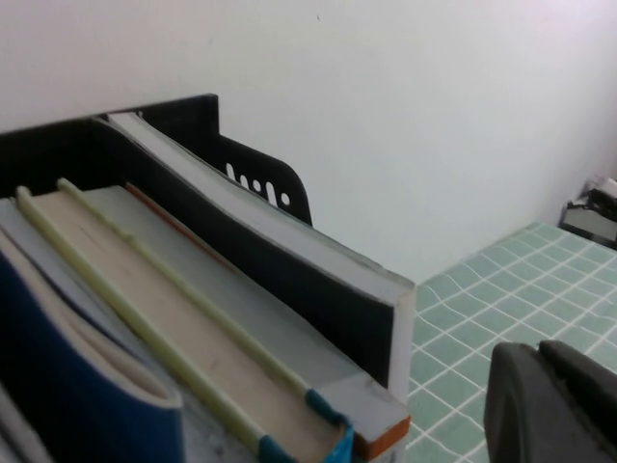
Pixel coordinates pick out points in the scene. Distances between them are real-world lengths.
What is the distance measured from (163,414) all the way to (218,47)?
0.27m

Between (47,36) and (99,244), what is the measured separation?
130mm

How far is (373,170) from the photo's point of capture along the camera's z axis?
0.51 meters

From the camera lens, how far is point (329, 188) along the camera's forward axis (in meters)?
0.48

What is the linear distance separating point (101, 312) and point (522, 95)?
0.56 m

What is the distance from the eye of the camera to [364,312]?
172mm

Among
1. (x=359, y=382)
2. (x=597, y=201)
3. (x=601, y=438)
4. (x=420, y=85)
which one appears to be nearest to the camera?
(x=601, y=438)

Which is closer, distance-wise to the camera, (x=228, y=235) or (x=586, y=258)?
(x=228, y=235)

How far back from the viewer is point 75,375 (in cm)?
16.0

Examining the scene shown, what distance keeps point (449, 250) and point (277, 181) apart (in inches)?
14.81

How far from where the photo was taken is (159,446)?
0.14m

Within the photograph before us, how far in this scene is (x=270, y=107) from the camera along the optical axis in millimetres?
401

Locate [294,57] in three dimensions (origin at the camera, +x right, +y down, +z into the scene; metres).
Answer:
(-0.011, -0.121, 0.396)

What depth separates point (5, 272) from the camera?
0.644ft

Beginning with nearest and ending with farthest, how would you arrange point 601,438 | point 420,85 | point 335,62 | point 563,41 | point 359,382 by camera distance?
1. point 601,438
2. point 359,382
3. point 335,62
4. point 420,85
5. point 563,41

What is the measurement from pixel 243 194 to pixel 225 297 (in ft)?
0.17

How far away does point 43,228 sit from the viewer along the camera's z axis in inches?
8.93

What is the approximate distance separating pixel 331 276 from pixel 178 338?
0.159ft

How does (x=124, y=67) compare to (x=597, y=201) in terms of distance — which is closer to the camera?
(x=124, y=67)

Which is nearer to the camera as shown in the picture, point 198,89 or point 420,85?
point 198,89

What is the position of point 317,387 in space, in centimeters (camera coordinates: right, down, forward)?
(0.2, 4.0, 15.6)

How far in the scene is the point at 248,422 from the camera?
14.5cm

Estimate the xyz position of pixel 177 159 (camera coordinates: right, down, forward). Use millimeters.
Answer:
(-58, -34, 258)
